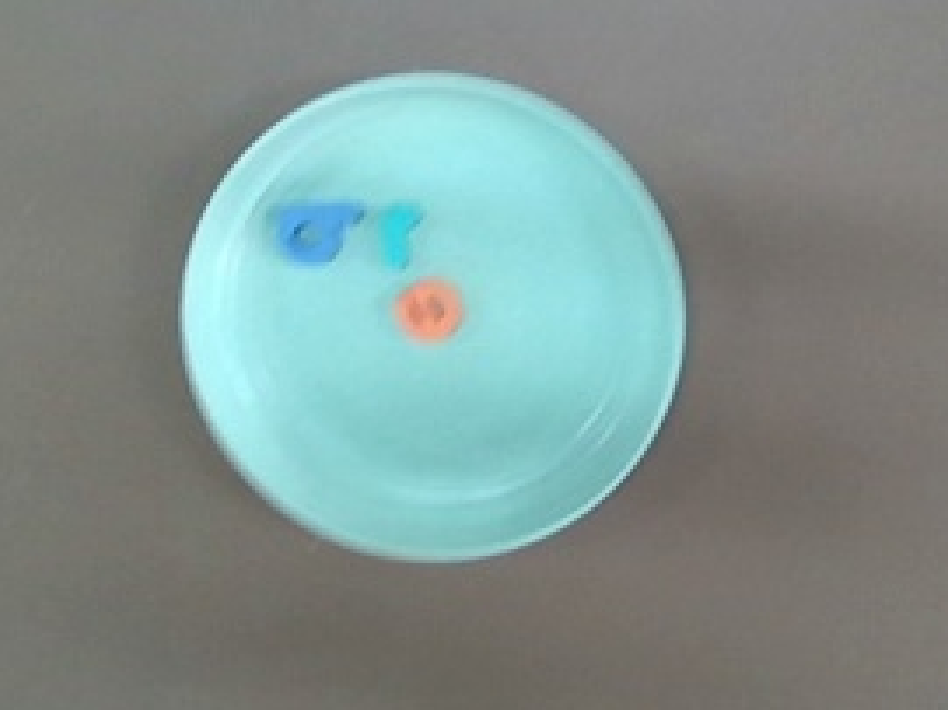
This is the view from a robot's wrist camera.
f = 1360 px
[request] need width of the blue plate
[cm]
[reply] 19.9 cm
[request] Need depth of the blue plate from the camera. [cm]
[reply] 55.7 cm
